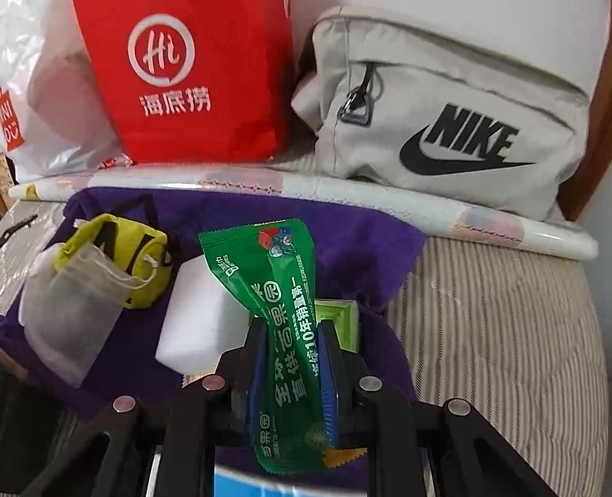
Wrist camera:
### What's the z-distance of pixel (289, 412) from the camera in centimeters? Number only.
10.1

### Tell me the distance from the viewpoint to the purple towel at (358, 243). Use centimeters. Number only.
22.1

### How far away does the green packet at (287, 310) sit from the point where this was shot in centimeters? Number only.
11.9

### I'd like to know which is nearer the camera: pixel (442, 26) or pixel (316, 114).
pixel (442, 26)

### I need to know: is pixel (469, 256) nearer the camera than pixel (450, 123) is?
nope

